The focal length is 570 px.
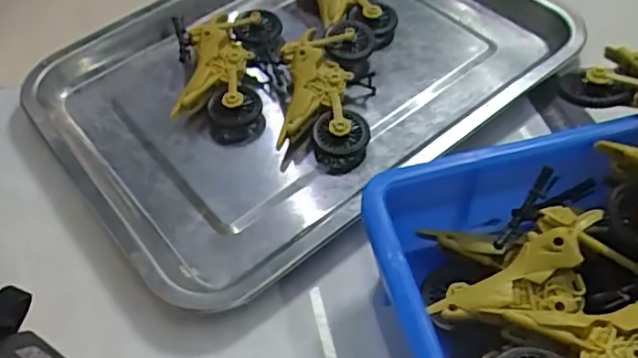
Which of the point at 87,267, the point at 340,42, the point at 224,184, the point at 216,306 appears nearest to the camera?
the point at 216,306

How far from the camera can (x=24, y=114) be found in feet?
1.30

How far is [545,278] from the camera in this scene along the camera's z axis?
277 millimetres

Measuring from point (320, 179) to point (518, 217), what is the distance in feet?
0.42

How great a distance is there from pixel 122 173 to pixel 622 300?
0.30 metres

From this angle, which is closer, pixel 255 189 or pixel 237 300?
pixel 237 300

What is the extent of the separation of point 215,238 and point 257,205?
0.04 metres

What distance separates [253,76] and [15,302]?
0.25m

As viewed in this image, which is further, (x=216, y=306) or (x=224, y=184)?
(x=224, y=184)

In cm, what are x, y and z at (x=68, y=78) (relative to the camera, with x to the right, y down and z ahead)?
(-18.5, -7.4, 42.2)

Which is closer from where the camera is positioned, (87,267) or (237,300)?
(237,300)

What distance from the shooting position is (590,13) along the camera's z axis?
0.52 m

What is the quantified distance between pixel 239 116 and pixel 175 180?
2.44 inches

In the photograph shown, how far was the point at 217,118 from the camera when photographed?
397 millimetres

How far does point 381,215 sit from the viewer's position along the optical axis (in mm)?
275

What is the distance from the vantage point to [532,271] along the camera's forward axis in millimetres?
279

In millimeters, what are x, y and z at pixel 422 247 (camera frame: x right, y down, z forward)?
(60, 40, 334)

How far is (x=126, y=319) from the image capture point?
0.32 m

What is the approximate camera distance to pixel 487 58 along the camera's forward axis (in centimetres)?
43.4

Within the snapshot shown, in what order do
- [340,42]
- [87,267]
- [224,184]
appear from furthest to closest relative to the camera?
1. [340,42]
2. [224,184]
3. [87,267]

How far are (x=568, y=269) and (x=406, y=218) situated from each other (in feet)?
0.28

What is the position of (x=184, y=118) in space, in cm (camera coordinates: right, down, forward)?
(-9.5, -4.3, 40.4)

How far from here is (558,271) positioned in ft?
0.90
